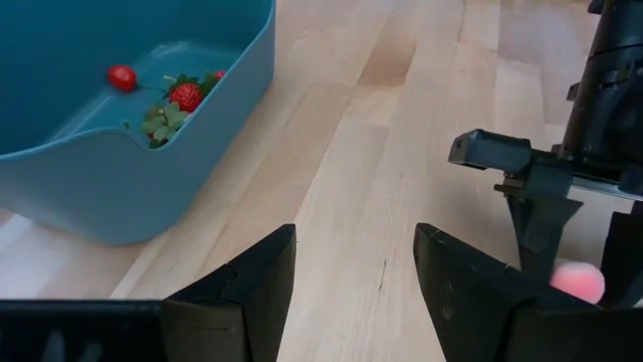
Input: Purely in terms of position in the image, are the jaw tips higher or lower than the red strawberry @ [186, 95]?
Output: In the image, the jaw tips appear lower than the red strawberry @ [186, 95].
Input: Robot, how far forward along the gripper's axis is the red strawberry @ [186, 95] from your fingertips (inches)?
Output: Around 8.0 in to go.
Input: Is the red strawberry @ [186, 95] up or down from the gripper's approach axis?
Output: Move up.
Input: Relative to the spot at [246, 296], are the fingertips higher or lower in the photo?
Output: In the photo, the fingertips appear higher than the spot at [246, 296].
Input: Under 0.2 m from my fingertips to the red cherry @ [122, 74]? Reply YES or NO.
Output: NO
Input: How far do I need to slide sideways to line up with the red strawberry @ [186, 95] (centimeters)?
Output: About 13.4 cm left.
